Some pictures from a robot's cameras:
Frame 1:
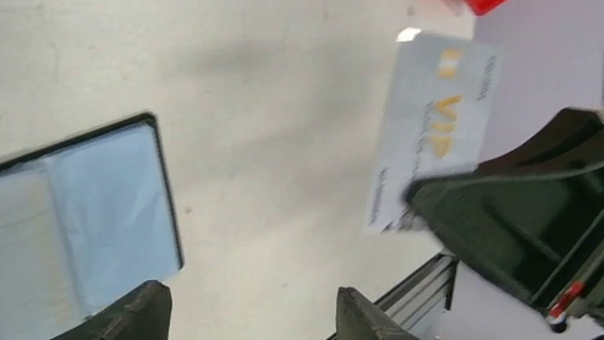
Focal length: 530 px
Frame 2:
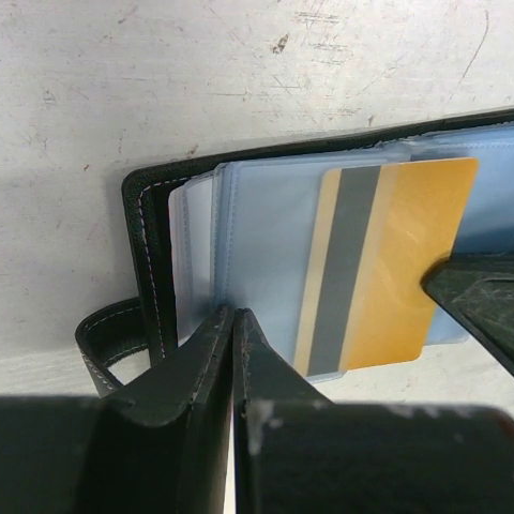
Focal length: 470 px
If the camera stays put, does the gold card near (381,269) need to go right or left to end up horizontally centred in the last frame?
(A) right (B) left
B
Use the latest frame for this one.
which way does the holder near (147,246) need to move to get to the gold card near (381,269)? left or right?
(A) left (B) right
B
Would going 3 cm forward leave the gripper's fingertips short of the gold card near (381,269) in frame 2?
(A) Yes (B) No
B
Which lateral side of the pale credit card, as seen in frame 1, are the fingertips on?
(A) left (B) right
A
